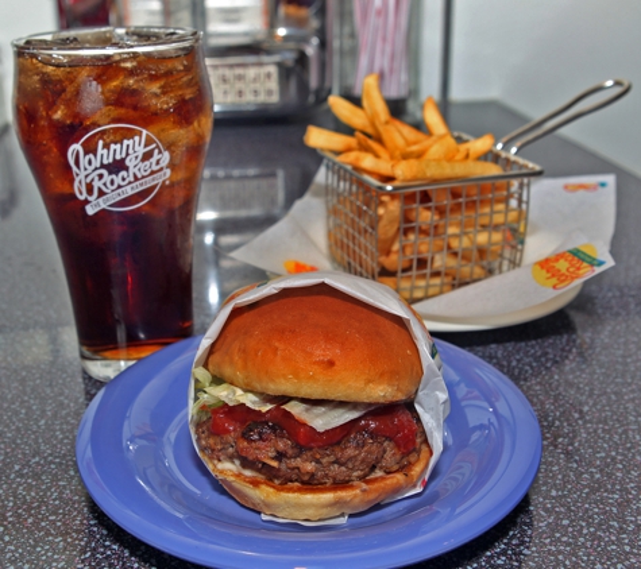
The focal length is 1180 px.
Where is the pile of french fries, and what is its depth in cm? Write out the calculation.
Position in the image: (417, 215)
Edges: (331, 96), (485, 277)
Apparent size = sqrt((485 - 331)^2 + (277 - 96)^2) = 238 px
True size ≈ 15.0 cm
Distance = focal length * true size / apparent size = 1180 * 15.0 / 238 = 74.4 cm
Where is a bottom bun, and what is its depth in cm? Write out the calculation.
Position in the image: (317, 495)
Edges: (234, 495), (423, 473)
Apparent size = sqrt((423 - 234)^2 + (495 - 473)^2) = 190 px
True size ≈ 8.6 cm
Distance = focal length * true size / apparent size = 1180 * 8.6 / 190 = 53.4 cm
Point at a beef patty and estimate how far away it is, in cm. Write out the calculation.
Position in the image: (307, 460)
Edges: (199, 446), (417, 457)
Apparent size = sqrt((417 - 199)^2 + (457 - 446)^2) = 218 px
True size ≈ 10.1 cm
Distance = focal length * true size / apparent size = 1180 * 10.1 / 218 = 54.7 cm
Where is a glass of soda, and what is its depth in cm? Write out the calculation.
Position in the image: (118, 175)
Edges: (107, 27), (134, 362)
Apparent size = sqrt((134 - 107)^2 + (362 - 27)^2) = 336 px
True size ≈ 17.2 cm
Distance = focal length * true size / apparent size = 1180 * 17.2 / 336 = 60.4 cm
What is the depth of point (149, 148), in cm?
59.5
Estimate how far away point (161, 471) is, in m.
0.561
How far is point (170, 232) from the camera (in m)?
0.631
